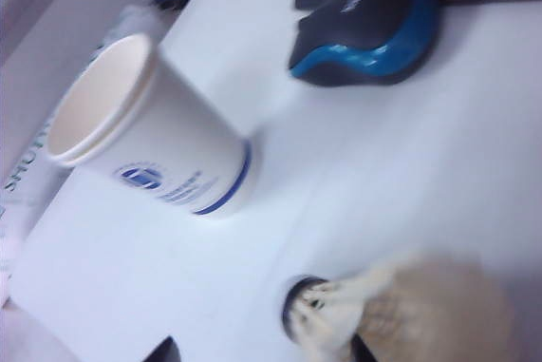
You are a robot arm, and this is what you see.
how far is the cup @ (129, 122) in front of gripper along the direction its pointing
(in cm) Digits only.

10.4

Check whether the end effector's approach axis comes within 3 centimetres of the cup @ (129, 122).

No.

